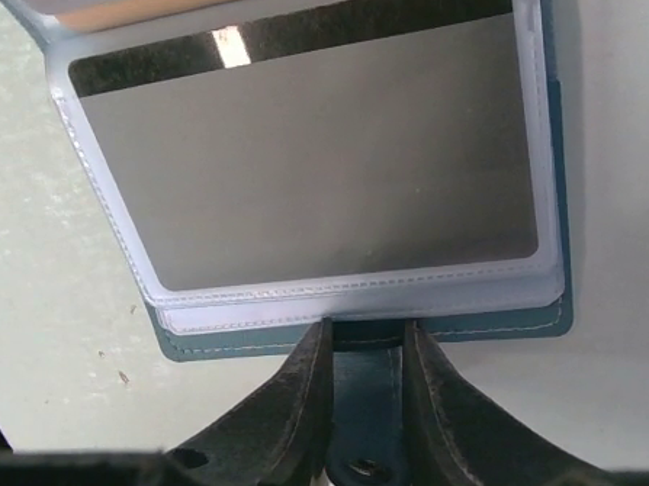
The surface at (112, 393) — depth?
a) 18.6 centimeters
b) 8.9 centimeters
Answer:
a
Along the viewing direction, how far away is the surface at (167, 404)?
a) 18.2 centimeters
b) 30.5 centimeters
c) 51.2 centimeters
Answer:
a
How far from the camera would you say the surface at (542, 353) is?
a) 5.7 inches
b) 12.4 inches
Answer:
a
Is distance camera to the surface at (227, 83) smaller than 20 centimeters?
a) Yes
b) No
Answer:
a
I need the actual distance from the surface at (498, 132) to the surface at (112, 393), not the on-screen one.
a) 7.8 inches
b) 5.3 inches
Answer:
b
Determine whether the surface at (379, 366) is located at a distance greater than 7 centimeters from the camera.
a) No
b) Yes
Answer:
b
